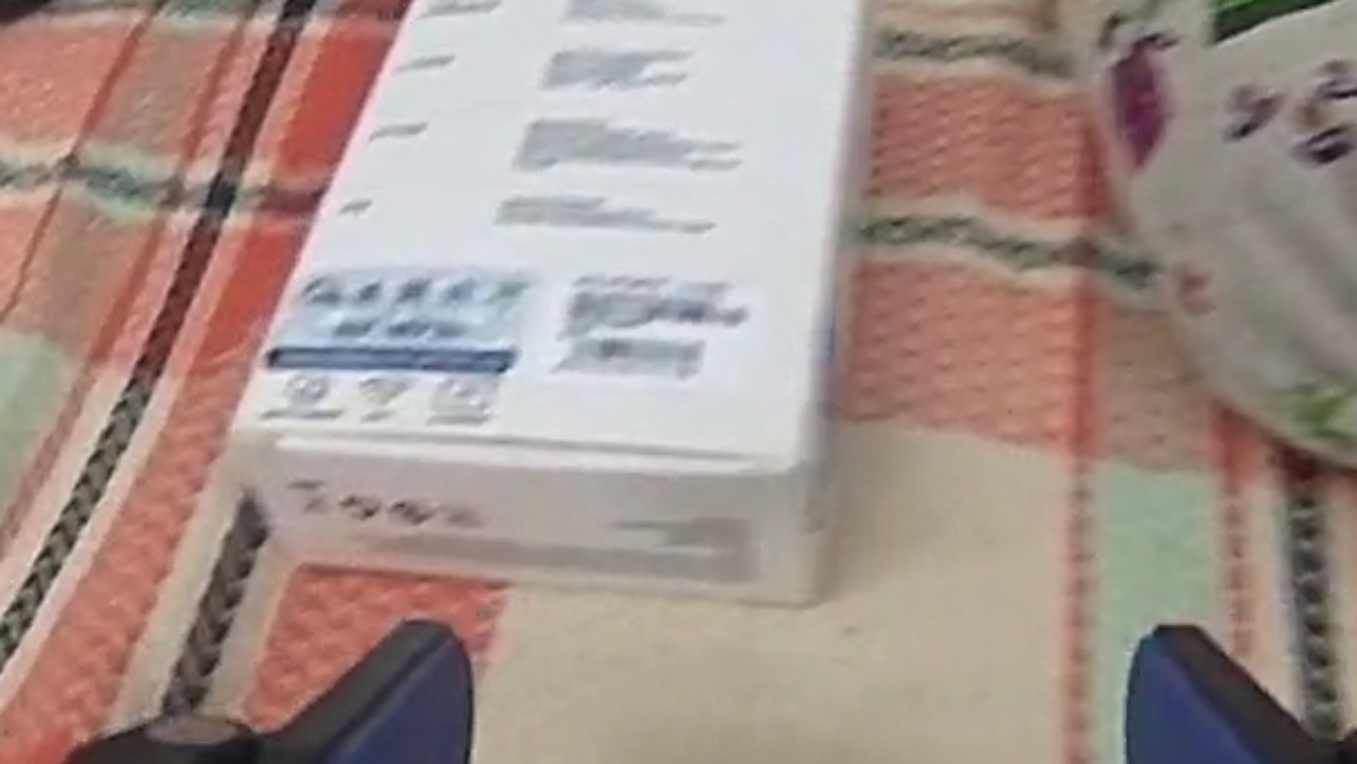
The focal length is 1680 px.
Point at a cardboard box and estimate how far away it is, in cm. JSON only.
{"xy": [556, 325], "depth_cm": 21.1}
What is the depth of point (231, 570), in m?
0.22
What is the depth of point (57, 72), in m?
0.31
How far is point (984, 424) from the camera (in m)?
0.24
